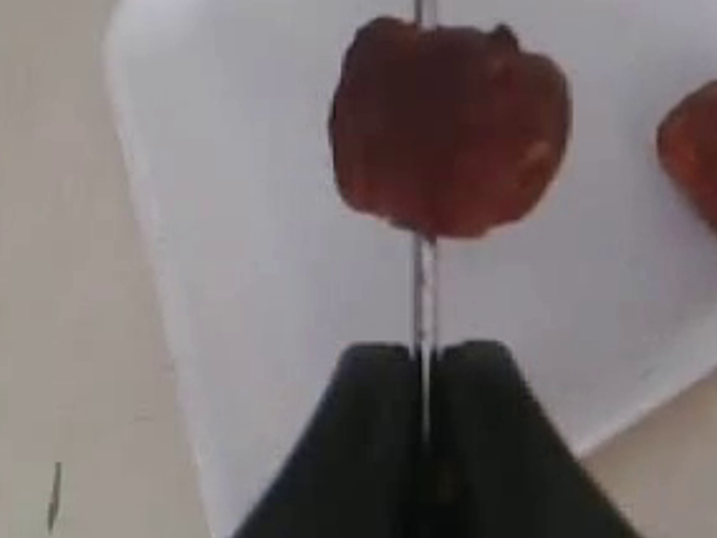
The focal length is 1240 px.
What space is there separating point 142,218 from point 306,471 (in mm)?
193

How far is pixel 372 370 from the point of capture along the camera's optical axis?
0.112 m

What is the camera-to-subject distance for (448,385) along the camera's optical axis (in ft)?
0.353

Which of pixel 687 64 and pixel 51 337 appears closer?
pixel 687 64

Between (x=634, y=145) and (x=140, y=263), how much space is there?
0.120 metres

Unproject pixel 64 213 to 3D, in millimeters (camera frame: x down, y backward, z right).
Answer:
(-14, -311, -72)

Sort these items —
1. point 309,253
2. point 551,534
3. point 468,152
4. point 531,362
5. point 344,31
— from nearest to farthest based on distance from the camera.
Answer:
point 551,534
point 468,152
point 531,362
point 309,253
point 344,31

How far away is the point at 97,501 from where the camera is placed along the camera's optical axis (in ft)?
0.837

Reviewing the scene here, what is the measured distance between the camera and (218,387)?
245 mm

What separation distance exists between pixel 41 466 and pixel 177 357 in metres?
0.040

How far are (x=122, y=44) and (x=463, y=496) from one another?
250 mm

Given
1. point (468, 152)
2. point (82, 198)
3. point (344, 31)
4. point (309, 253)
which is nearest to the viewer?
point (468, 152)

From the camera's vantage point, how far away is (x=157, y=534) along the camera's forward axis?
0.242 m

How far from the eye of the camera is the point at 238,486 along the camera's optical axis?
22.8cm

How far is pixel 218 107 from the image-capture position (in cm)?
29.5

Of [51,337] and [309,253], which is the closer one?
[309,253]

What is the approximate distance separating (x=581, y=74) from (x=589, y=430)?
0.075 meters

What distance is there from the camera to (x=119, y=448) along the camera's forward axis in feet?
0.848

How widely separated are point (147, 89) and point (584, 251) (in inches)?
5.55

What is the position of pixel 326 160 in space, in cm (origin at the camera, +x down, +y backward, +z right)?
(-2.3, -26.4, -0.7)

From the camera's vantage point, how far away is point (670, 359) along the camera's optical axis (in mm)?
190

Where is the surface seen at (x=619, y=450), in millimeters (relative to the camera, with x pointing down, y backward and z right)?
(28, -196, 40)
